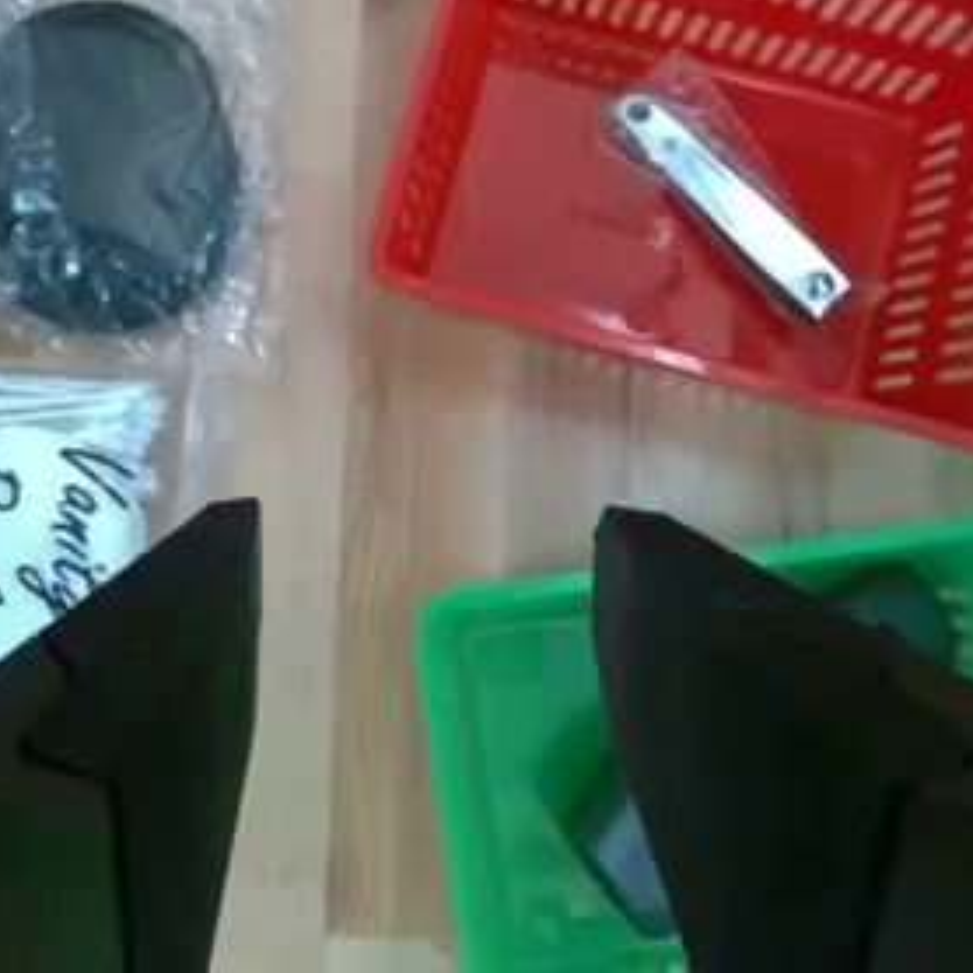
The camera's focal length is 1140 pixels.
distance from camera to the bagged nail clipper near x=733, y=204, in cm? 30.7 cm
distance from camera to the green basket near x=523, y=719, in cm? 29.5 cm
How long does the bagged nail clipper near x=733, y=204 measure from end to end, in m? 0.084 m
